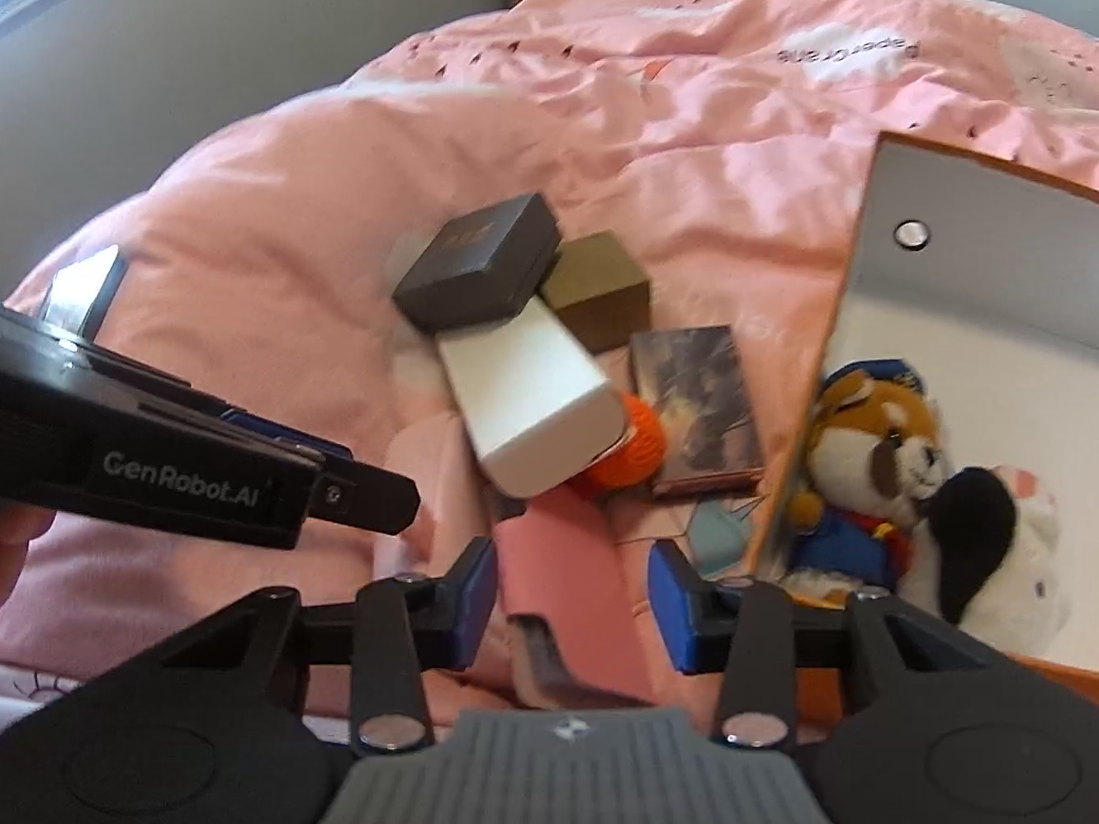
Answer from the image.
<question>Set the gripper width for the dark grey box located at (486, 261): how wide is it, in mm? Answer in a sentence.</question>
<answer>Width-wise, the dark grey box located at (486, 261) comes in at 95 mm.</answer>
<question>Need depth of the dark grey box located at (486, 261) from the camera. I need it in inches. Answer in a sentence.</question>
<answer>The dark grey box located at (486, 261) sits 11.6 in from the camera.</answer>
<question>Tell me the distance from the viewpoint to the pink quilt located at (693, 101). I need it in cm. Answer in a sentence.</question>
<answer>From where the picture was taken, the pink quilt located at (693, 101) is about 48.5 cm away.</answer>
